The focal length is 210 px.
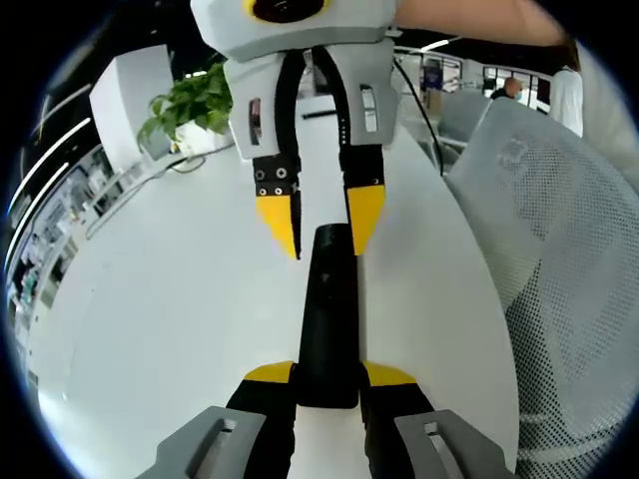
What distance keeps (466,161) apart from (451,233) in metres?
0.153

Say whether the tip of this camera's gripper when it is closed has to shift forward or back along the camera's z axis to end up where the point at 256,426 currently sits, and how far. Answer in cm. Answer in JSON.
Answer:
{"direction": "back", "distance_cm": 7.5}

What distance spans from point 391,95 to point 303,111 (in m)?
0.847

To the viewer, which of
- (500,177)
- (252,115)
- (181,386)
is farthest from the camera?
(500,177)

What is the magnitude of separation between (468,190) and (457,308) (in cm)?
20.1

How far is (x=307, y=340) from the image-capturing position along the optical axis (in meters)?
0.128

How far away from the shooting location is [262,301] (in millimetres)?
162

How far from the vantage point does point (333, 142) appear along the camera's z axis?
0.389m

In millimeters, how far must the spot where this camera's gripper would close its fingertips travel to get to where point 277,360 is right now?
40

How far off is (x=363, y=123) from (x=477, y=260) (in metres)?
0.157

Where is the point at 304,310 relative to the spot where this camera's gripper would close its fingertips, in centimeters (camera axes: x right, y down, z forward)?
(-1.7, -1.3, 2.2)

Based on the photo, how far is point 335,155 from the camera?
0.336 m

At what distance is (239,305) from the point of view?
0.161 m

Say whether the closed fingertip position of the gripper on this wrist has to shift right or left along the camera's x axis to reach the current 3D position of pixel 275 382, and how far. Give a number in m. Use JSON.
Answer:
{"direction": "left", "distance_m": 0.021}

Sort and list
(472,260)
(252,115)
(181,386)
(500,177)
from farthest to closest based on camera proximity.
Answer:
(500,177) → (472,260) → (181,386) → (252,115)

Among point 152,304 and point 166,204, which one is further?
point 166,204

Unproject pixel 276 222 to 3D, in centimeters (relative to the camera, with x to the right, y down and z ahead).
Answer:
(-3.2, -2.0, 11.8)

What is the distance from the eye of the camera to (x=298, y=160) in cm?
10.9

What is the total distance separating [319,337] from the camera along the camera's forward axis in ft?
0.415

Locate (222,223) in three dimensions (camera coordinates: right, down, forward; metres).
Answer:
(-0.139, -0.044, 0.242)

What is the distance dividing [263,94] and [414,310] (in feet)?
0.550

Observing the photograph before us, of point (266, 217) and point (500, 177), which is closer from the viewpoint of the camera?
point (266, 217)

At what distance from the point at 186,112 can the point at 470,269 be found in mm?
646

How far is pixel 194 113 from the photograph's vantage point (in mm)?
366

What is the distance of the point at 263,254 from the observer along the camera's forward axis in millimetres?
196

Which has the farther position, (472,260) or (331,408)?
(472,260)

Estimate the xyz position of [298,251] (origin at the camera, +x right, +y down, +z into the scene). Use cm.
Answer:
(-2.2, -0.4, 13.8)
